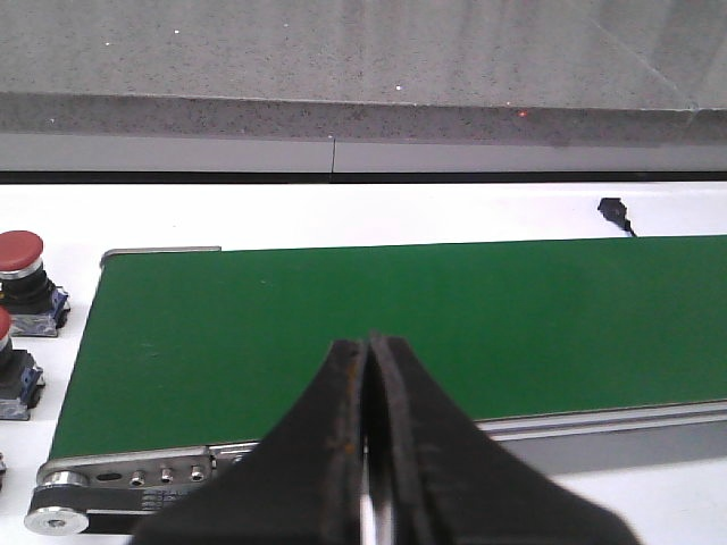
Measured from the camera, the spot at (206, 31) sits behind the spot at (66, 133) by 11 cm.
Measured from the camera, the spot at (184, 165) sits behind the spot at (623, 404) by 24 cm.
Measured from the camera, the spot at (427, 41) sits behind the spot at (684, 466) by 29 cm.
The distance from the camera to the spot at (583, 162) is 62 cm.
Measured in 3D, the distance from the spot at (66, 133) to the spot at (184, 165) is 11 cm.
